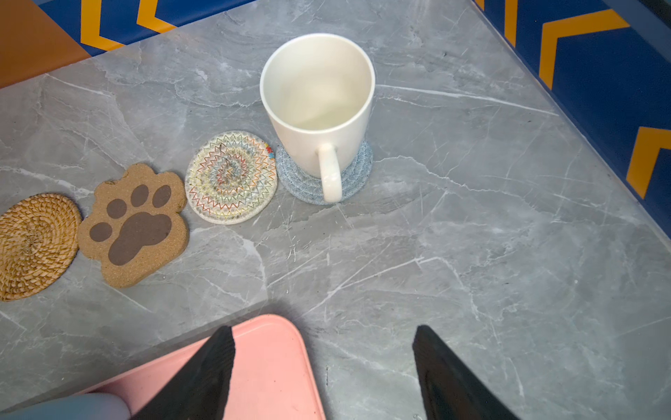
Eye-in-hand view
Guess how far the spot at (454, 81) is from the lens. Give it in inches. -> 11.5 in
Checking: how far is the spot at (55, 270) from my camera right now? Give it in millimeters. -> 242 mm
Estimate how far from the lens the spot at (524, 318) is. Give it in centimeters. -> 21.1 cm
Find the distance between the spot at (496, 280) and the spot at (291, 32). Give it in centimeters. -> 37.6 cm
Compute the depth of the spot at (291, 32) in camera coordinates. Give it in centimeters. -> 33.1 cm
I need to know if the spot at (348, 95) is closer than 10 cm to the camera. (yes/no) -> no
